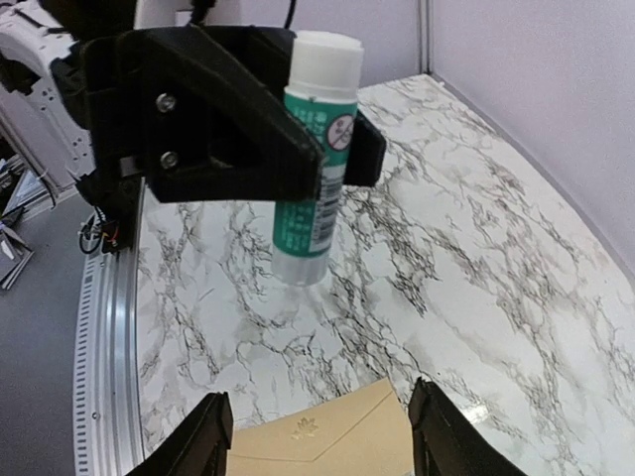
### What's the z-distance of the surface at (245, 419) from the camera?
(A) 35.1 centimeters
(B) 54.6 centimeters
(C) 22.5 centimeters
A

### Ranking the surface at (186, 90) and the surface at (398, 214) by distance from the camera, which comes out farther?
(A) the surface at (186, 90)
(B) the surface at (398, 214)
B

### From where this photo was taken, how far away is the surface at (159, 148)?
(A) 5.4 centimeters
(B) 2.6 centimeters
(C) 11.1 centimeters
C

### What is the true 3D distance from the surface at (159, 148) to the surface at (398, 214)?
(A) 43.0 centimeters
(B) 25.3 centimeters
A

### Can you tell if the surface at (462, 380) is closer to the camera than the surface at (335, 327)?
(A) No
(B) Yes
B

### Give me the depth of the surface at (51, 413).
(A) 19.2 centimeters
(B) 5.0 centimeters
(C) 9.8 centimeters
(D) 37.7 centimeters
D

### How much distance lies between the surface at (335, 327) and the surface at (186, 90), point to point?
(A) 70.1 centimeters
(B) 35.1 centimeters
B

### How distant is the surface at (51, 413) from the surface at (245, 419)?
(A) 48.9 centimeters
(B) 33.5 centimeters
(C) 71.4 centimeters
B

